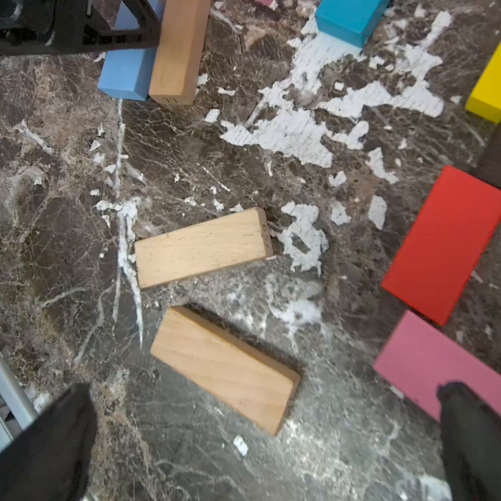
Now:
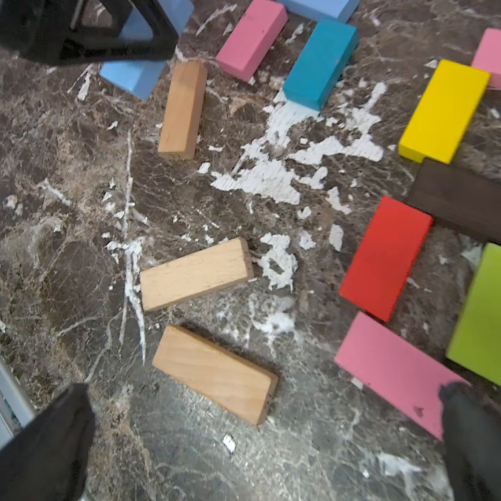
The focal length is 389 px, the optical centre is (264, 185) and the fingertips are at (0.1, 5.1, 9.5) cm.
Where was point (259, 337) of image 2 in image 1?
[278, 326]
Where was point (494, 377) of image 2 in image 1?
out of view
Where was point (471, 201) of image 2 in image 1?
out of view
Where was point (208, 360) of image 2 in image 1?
[217, 354]
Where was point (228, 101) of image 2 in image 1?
[243, 30]
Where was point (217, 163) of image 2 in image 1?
[228, 109]
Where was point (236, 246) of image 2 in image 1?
[252, 218]
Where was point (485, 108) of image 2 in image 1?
out of view
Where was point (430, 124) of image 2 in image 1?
out of view
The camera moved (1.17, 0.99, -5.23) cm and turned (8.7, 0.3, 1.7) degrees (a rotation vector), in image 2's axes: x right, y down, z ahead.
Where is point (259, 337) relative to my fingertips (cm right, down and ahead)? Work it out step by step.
Same point in image 1: (278, 326)
Lens distortion: small
Corrected for the turn = (278, 326) rotated by (-8.7, -0.3, -1.7) degrees = (282, 397)
Shift in y = 397 - 337 = 60 px
Pixels from centre = 397 - 185 = 212 px
Depth = (focal length · move down - pixels from centre · move ahead) / shift = (389 · 0.99 - 212 · (-5.23)) / 60 = (385.11 - (-1108.76)) / 60 = 1493.87 / 60 = 24.9 cm
Right of the camera ≈ -0.3 cm
Down from the camera ≈ 9.1 cm
Offset = (right, down, depth) - fingertips = (-0.3, 9.1, 24.9) - (0.1, 5.1, 9.5) = (-0.4, 4.0, 15.4) cm
Between the fingers? no
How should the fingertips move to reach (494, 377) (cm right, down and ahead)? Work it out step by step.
Same point in image 1: out of view, so can't triangulate
Depth by eye ≈ 18.5 cm
Right of the camera ≈ 11.0 cm
Down from the camera ≈ 8.5 cm
Offset = (right, down, depth) - fingertips = (11.0, 8.5, 18.5) - (0.1, 5.1, 9.5) = (10.9, 3.4, 9.0) cm
Between the fingers? no
